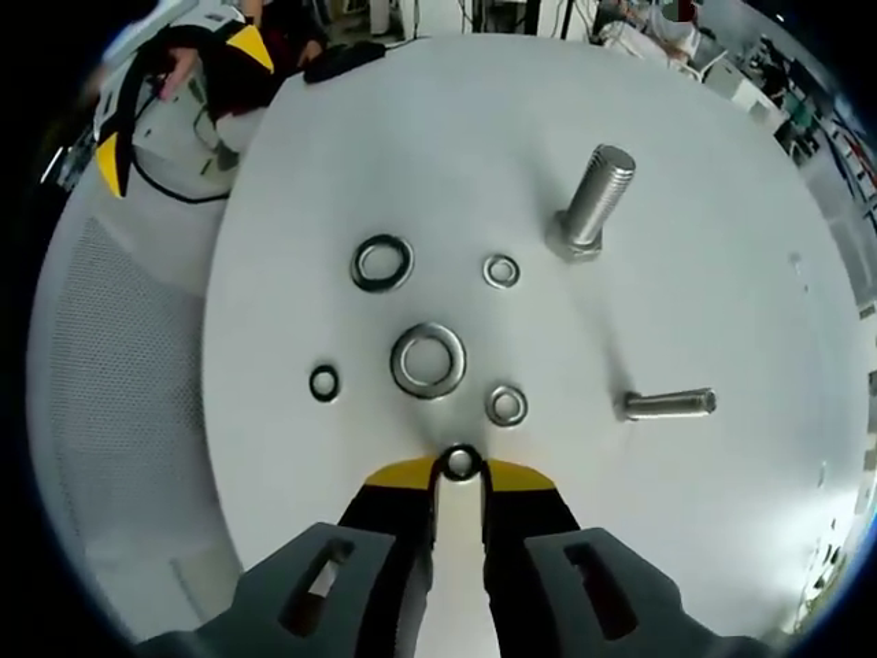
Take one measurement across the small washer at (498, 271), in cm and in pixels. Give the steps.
Actual span ≈ 1.9 cm
Edge pixels: (483, 271), (520, 271)
Span in the image = 520 - 483 = 37 px
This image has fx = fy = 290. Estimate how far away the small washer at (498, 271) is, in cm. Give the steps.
Depth = focal length * actual span / span in the image = 290 * 1.9 / 37 = 14.9 cm
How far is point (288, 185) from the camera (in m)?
0.174
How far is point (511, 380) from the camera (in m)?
0.131
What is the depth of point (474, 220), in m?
0.155
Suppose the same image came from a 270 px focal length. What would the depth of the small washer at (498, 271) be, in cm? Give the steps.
Depth = focal length * actual span / span in the image = 270 * 1.9 / 37 = 13.9 cm
